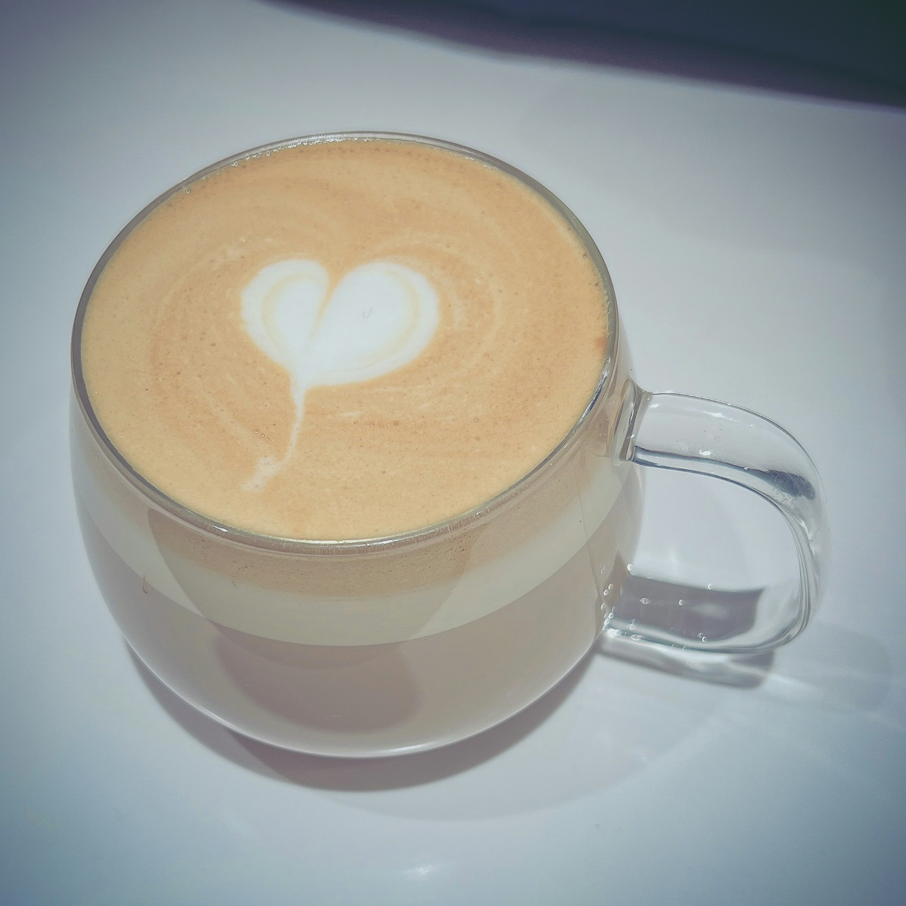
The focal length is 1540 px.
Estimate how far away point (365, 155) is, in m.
0.281
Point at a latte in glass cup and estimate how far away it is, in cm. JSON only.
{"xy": [353, 442], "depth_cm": 23.5}
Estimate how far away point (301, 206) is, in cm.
27.2
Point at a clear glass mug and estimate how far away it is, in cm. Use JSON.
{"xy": [429, 584], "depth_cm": 22.4}
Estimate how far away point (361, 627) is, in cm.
22.6
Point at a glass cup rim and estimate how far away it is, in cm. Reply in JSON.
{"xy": [346, 543], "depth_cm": 21.7}
